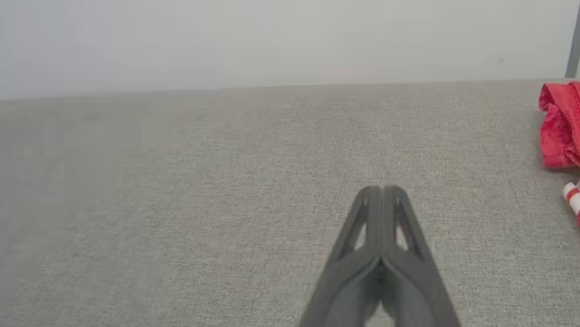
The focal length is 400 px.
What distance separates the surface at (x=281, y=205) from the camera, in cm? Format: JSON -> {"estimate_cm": 27.7}
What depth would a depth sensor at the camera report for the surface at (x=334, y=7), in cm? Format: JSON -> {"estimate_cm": 53.9}
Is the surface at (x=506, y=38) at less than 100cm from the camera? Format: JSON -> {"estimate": true}
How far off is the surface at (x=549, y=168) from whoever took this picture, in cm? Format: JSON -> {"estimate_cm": 25.5}
